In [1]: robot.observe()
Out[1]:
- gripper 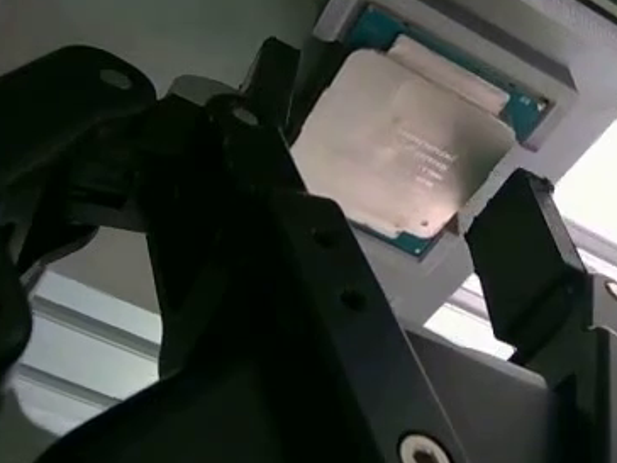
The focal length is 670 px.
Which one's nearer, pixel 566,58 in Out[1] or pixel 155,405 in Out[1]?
Pixel 155,405 in Out[1]
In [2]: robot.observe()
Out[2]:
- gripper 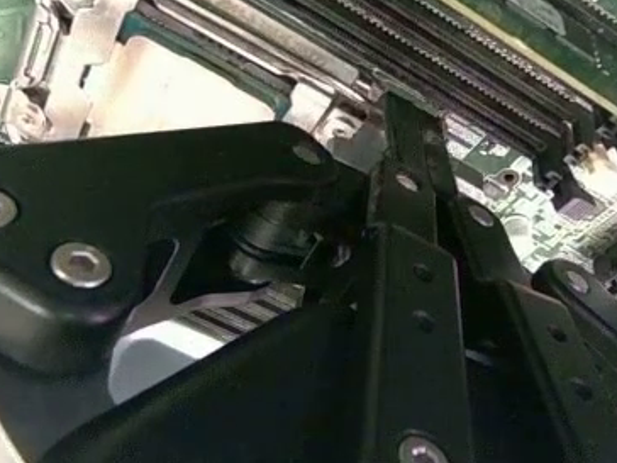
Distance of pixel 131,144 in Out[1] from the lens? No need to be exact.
0.10m
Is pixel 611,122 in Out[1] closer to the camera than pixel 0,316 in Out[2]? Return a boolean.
False
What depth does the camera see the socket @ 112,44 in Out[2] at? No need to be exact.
0.16m
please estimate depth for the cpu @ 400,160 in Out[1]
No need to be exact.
0.15m
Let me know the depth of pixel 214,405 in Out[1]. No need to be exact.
0.07m
